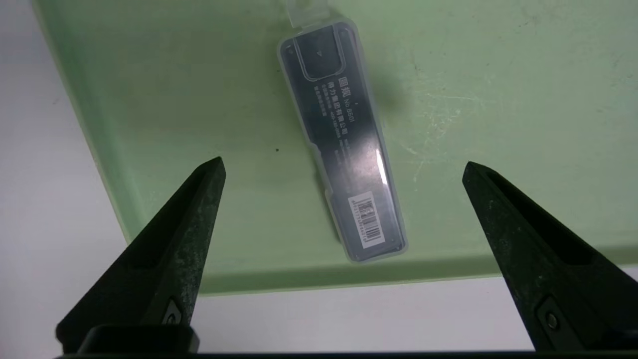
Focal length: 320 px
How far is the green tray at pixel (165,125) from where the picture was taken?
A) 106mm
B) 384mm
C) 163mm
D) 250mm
C
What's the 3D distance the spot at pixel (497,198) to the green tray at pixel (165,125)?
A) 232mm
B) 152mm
B
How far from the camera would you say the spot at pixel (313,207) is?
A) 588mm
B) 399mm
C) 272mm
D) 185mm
D
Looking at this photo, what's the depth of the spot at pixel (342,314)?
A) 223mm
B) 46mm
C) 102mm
A
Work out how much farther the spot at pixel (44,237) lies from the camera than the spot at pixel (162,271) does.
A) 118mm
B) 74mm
A
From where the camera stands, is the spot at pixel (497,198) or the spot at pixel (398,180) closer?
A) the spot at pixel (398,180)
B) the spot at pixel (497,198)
B
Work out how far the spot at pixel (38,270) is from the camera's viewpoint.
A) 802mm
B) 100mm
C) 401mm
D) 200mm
D
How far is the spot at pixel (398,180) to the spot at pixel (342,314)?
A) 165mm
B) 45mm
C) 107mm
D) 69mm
C
